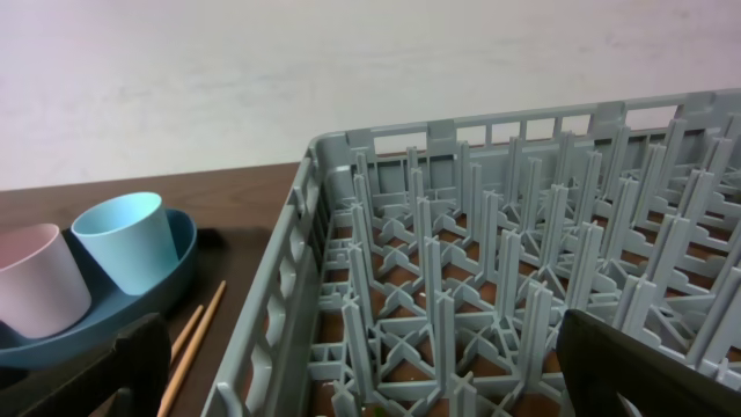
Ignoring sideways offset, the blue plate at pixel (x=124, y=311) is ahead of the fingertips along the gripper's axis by 161 mm.
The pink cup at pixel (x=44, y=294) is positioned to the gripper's left.
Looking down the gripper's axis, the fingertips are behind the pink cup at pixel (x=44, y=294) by 182 mm.
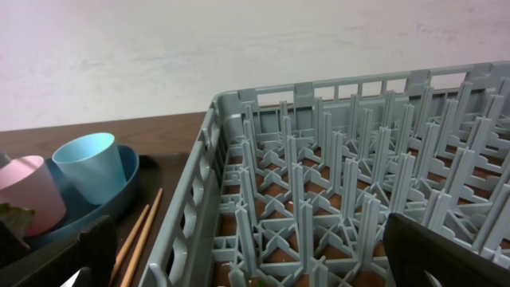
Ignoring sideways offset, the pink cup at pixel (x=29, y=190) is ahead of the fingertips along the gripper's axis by 176 mm.
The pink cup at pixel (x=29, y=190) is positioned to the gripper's left.
